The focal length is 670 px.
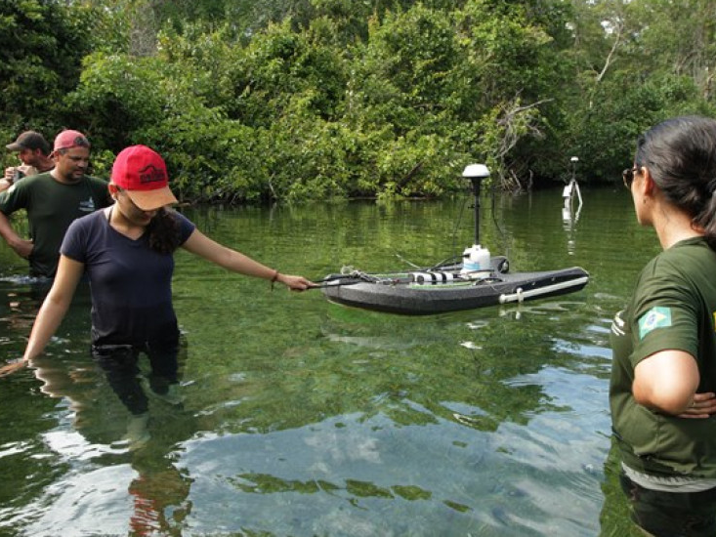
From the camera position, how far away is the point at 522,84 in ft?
110

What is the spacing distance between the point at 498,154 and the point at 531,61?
627cm

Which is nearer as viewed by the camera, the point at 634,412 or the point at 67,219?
the point at 634,412

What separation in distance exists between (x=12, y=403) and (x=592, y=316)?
5.79 meters

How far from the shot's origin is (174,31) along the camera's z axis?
27.1 metres

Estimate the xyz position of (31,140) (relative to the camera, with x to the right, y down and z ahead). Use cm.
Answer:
(-322, -127, 664)

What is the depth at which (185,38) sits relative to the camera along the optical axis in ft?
85.0

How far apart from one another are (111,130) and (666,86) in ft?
114

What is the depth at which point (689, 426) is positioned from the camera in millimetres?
2095

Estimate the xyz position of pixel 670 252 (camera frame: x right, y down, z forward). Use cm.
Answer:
(95, -5, 202)

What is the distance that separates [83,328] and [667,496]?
5.79 m

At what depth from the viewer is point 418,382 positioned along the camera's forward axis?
522 cm

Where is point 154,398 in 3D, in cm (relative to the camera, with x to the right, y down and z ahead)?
(-131, 84, 433)

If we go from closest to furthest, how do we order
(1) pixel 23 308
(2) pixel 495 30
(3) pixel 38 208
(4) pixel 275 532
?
(4) pixel 275 532
(3) pixel 38 208
(1) pixel 23 308
(2) pixel 495 30

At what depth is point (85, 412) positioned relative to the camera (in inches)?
174

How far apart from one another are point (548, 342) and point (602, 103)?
38.9 meters

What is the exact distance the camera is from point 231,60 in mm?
26707

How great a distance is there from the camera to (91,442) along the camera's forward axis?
13.1 ft

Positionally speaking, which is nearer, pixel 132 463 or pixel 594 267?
pixel 132 463

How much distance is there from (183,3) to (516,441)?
144 feet

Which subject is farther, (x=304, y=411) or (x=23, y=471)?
(x=304, y=411)

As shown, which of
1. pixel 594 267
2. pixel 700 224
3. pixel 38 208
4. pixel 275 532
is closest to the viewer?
pixel 700 224

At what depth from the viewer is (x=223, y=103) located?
84.2ft
